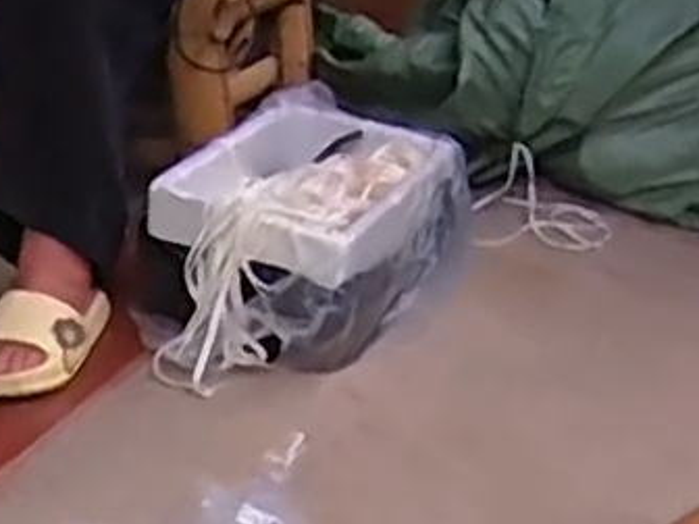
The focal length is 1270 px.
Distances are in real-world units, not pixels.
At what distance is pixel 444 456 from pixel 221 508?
25.6 centimetres

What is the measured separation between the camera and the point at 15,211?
4.561ft

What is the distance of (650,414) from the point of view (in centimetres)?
134.5

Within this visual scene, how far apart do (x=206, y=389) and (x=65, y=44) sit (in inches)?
16.56

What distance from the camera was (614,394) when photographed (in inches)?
53.93

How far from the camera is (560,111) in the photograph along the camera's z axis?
66.85 inches

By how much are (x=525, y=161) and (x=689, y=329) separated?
344 mm

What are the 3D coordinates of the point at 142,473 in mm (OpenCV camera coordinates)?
(-193, 197, 1181)

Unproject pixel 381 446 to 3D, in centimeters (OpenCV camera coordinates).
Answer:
(3.2, 18.4, 128.1)

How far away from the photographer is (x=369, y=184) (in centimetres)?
152.8

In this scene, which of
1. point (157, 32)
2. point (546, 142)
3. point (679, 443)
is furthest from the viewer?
point (546, 142)

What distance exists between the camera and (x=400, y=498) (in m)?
1.221

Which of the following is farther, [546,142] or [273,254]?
[546,142]

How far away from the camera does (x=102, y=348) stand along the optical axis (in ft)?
4.682

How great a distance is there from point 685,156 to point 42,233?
2.944 feet

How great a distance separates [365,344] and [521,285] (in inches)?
11.07

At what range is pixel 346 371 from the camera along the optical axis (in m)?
1.345

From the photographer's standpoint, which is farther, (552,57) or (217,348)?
(552,57)

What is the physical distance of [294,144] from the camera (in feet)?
5.074

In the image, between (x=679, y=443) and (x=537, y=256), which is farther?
(x=537, y=256)

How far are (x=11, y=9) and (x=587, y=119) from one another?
77.1 cm

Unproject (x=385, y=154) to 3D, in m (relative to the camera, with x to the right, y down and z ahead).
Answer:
(0.044, -0.130, 1.545)

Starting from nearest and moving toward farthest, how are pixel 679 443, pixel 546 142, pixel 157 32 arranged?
pixel 679 443
pixel 157 32
pixel 546 142
